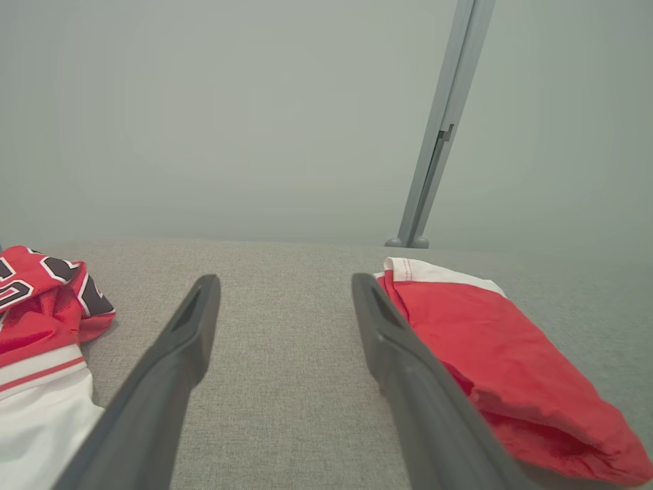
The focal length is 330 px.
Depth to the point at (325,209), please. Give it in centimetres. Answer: 76.6 cm.
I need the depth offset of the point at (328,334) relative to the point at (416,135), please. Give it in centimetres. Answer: -40.6 cm.
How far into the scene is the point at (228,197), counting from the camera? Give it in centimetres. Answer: 71.9 cm.
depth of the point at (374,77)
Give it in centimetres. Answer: 65.1 cm.
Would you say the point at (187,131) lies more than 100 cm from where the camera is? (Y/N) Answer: N.
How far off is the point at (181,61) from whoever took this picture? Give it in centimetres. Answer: 58.7 cm.
